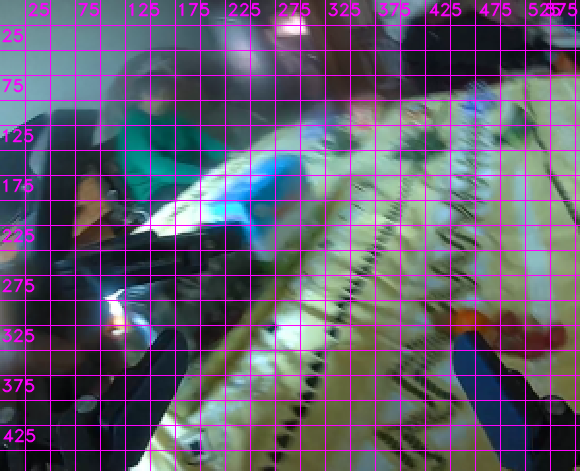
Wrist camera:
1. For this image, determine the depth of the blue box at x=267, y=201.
about 490 mm
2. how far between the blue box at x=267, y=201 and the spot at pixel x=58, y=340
about 384 mm
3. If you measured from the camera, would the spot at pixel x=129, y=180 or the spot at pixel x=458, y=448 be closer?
the spot at pixel x=458, y=448
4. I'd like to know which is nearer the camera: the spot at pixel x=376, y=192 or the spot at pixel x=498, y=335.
the spot at pixel x=498, y=335
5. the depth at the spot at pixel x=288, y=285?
about 491 mm
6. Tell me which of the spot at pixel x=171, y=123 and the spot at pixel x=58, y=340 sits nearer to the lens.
the spot at pixel x=58, y=340
